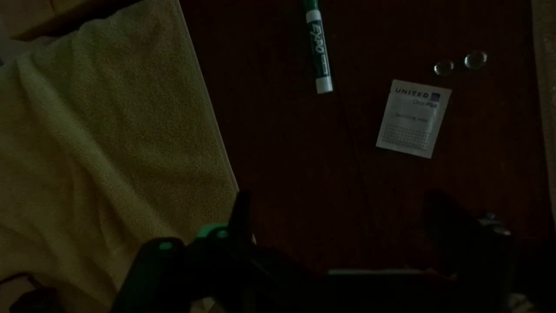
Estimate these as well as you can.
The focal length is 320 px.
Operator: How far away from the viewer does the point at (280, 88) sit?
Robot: 41.0 cm
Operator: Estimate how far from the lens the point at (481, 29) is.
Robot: 33.8 cm
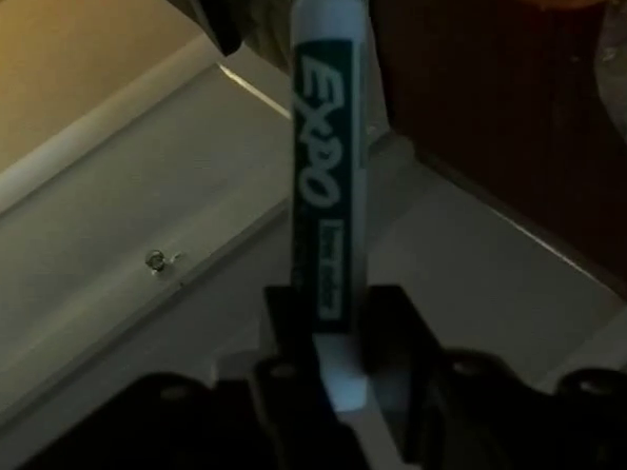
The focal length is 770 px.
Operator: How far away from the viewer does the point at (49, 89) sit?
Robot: 297.8 cm
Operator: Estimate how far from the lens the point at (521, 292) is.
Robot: 211.8 cm
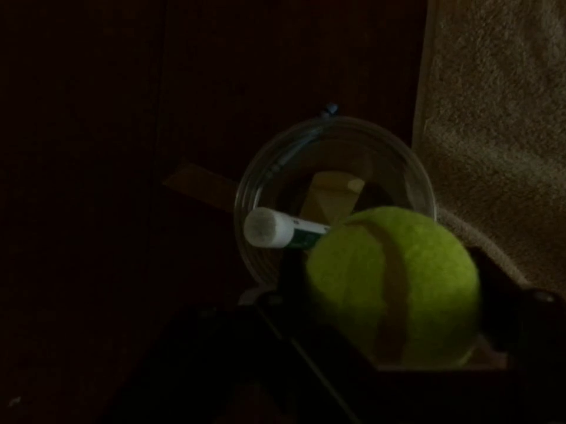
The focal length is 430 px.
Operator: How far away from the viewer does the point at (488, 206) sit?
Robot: 29.0 cm
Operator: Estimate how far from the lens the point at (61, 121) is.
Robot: 33.2 cm
